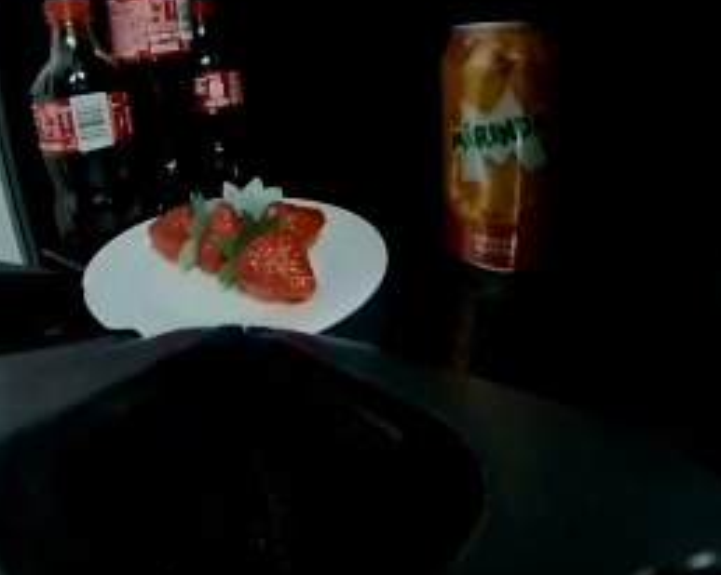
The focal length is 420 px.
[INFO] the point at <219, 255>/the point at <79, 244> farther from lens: the point at <79, 244>
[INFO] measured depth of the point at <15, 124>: 0.185 m
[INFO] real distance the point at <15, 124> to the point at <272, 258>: 0.183 m
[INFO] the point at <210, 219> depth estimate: 0.195 m
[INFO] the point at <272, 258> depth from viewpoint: 0.181 m
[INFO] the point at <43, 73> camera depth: 0.169 m
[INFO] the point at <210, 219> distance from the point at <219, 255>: 0.020 m
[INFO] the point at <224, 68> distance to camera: 0.281 m
